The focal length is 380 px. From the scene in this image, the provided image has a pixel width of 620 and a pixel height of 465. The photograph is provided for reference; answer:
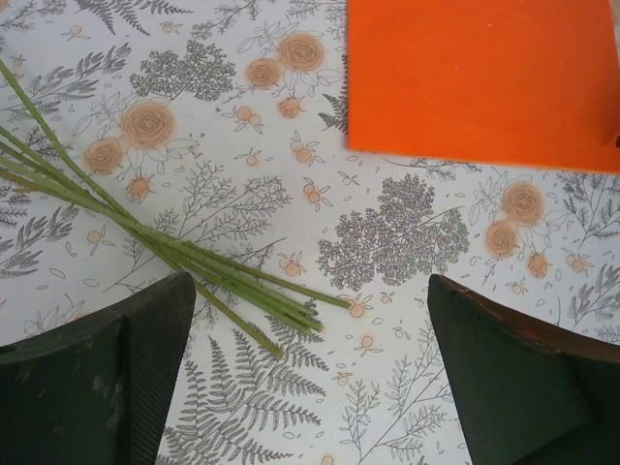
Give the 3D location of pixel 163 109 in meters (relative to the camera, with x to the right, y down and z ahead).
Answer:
(-0.117, -0.101, 0.308)

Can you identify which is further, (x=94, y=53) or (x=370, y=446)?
(x=94, y=53)

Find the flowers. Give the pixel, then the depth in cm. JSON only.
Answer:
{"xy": [193, 258], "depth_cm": 27.4}

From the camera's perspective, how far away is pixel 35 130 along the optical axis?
0.958ft

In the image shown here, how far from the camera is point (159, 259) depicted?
28.4 centimetres

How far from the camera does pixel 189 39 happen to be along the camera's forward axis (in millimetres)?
324

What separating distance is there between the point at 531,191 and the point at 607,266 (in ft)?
0.306

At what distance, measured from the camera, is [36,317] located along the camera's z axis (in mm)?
265

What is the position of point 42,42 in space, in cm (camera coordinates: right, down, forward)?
(-21.6, -15.6, 30.7)

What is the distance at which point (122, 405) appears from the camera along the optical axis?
95 millimetres

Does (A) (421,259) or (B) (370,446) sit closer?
(B) (370,446)

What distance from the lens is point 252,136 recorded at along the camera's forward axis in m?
0.314

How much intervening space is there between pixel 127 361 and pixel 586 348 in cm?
10.5

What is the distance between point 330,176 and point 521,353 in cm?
24.7

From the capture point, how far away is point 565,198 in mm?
340

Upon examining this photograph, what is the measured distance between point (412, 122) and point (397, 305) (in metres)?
0.160

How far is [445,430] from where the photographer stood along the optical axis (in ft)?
0.934

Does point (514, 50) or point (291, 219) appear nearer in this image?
point (291, 219)
